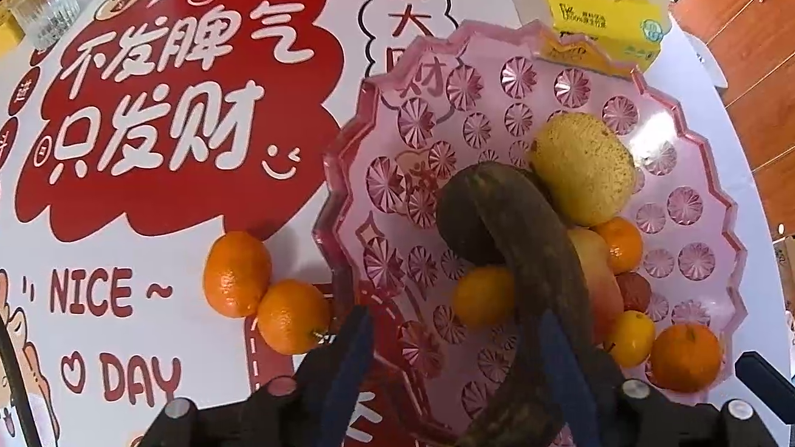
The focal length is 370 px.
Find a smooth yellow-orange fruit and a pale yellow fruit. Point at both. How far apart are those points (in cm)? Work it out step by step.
Smooth yellow-orange fruit: pixel (238, 260), depth ≈ 16.2 cm
Pale yellow fruit: pixel (586, 169), depth ≈ 19.9 cm
Difference in the image plane ≈ 18.6 cm
Depth difference = 19.9 − 16.2 = 3.7 cm
Straight-line distance = √(difference in the image plane² + depth difference²) = √(18.6² + 3.7²) = 19.0 cm
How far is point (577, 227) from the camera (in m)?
0.213
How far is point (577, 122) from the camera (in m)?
0.206
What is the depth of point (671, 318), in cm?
21.8
